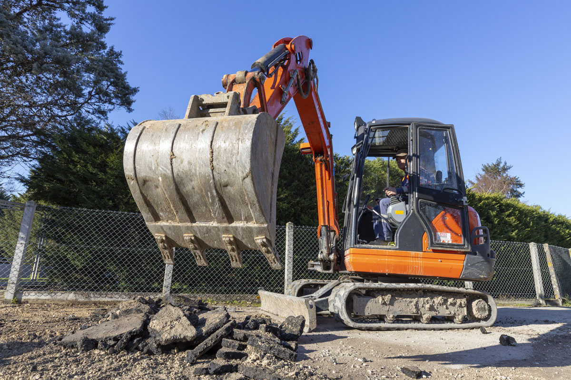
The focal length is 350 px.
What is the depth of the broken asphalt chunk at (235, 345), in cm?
299.8
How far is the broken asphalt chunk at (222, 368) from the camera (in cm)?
260.9
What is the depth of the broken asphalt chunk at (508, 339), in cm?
415.2
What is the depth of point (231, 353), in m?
2.875
